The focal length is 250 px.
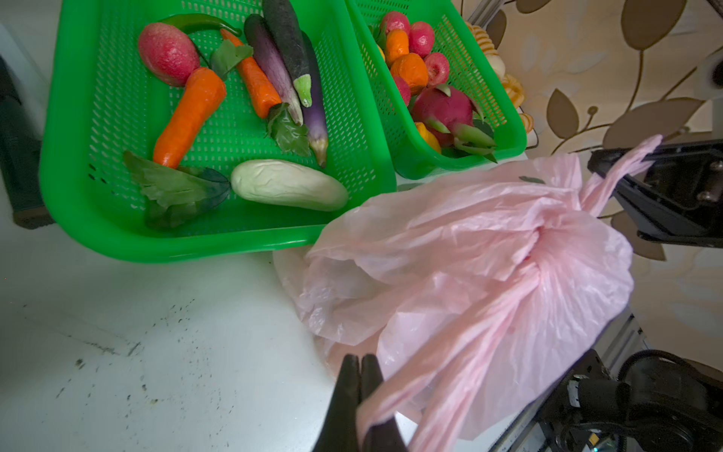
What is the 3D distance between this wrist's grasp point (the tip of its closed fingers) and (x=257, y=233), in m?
0.14

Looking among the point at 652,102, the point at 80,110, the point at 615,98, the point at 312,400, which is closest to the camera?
the point at 80,110

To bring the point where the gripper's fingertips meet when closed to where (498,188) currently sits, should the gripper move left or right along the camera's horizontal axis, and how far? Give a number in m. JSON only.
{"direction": "right", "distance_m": 0.071}

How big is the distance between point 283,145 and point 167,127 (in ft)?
0.39

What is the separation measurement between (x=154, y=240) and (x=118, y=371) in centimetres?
12.5

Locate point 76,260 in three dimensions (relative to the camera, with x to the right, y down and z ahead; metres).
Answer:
(-0.248, 0.028, 0.219)

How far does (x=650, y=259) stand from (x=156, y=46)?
88.6 cm

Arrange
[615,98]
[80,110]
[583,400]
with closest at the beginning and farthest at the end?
[80,110]
[583,400]
[615,98]

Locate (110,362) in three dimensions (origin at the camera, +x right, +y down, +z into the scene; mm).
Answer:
(-206, 105, 206)

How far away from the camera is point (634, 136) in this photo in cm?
50.4

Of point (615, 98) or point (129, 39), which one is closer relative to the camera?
point (129, 39)

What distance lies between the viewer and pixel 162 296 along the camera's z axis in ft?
0.77

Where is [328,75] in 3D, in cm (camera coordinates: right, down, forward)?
(-4.5, -19.7, 35.3)

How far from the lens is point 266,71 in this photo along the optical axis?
32.7 centimetres

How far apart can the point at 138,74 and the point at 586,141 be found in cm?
80.2

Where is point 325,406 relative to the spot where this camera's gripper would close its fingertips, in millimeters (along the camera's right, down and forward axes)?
(-36, 121, 163)

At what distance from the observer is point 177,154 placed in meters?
0.26

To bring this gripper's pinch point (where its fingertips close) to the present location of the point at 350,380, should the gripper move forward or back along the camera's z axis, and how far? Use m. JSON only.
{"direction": "back", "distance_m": 0.017}

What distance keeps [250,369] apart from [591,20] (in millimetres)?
831

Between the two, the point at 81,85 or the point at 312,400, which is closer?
the point at 81,85

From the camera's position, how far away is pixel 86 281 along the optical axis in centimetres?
21.7

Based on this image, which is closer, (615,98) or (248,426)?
(248,426)

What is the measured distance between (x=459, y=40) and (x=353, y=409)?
60.0 centimetres

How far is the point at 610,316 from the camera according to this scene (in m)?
0.12

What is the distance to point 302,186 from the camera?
0.902 ft

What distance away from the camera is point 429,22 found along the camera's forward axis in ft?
1.70

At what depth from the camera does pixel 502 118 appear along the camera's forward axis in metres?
0.45
